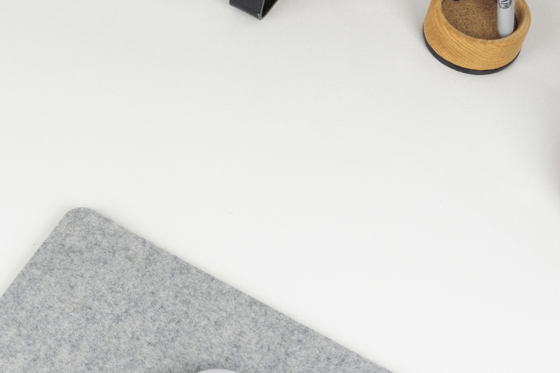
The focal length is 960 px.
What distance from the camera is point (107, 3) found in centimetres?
69

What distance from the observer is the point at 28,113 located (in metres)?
0.62

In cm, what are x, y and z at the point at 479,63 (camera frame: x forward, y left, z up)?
(69, -13, 8)

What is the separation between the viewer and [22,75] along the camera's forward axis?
638mm

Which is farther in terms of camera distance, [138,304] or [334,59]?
[334,59]

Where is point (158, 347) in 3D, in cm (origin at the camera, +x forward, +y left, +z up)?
(54, 7, -9)

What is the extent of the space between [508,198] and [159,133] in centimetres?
23

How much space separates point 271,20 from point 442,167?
16 cm

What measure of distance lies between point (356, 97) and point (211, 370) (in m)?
0.24

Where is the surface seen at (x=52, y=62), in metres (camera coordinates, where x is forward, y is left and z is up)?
(0.65, 0.16, 0.09)

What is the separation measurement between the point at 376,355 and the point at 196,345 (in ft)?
0.34

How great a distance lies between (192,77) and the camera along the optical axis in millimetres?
660

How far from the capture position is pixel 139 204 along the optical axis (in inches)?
23.6

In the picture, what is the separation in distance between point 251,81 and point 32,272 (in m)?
0.21

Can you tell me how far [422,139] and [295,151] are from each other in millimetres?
87

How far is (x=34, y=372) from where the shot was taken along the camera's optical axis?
1.72 ft

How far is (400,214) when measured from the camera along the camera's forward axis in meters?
0.63

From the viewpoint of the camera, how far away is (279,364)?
0.55m

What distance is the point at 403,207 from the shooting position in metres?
0.63

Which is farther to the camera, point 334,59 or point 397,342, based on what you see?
point 334,59
